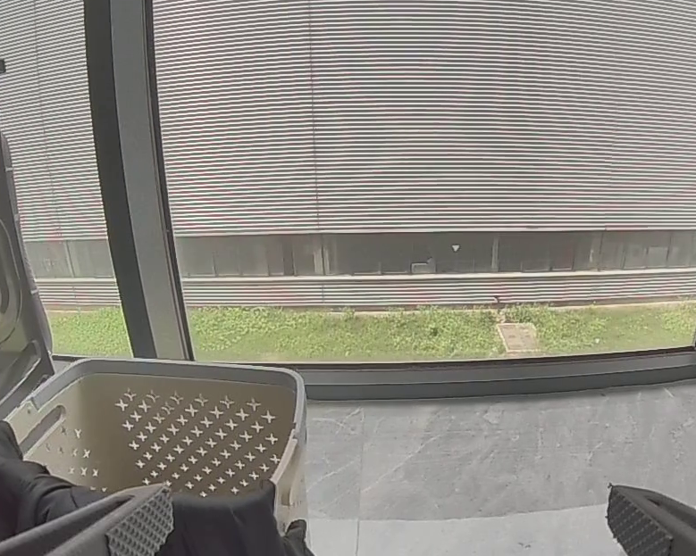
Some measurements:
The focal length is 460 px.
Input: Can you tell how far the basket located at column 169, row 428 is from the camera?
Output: 26.7 in from the camera.
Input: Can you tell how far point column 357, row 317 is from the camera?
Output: 44.8 in from the camera.
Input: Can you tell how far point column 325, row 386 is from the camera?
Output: 44.2 in from the camera.
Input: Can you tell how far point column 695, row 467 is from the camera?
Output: 30.8 in from the camera.
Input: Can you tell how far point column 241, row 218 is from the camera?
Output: 41.7 in from the camera.
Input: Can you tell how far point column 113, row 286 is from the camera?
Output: 44.7 in from the camera.
